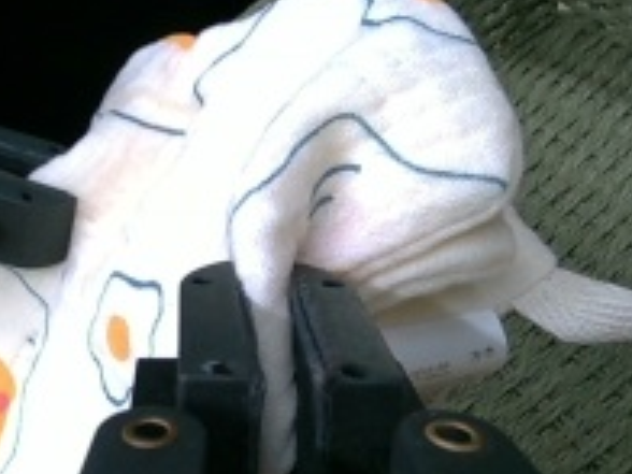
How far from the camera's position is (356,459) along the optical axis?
0.248ft

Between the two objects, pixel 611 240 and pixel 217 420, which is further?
pixel 611 240

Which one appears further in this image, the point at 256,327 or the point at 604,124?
the point at 604,124

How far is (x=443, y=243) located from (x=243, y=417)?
60mm

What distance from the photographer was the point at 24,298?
0.182 metres

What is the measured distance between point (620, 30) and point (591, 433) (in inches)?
8.28

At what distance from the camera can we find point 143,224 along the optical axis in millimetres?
147

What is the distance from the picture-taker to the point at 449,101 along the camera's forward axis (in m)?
0.123

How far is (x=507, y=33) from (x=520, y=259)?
286 mm

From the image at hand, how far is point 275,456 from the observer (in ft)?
0.290

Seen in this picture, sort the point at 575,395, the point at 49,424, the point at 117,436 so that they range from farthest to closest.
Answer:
the point at 575,395, the point at 49,424, the point at 117,436

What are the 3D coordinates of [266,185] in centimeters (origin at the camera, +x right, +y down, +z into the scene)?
(-0.8, -0.8, 11.3)

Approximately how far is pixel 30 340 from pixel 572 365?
0.204m

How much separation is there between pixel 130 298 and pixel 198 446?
78 millimetres

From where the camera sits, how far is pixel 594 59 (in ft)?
1.254

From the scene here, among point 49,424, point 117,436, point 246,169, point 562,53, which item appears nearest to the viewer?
point 117,436

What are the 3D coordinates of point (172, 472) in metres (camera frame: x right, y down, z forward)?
(-0.013, 0.022, 0.062)

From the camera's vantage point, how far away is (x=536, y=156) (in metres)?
0.356

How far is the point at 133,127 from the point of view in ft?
0.586

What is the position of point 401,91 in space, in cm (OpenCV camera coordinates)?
(1.4, -2.5, 12.5)

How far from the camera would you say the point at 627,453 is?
25.8 cm

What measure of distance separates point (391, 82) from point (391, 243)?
0.028 metres

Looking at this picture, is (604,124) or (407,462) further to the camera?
(604,124)
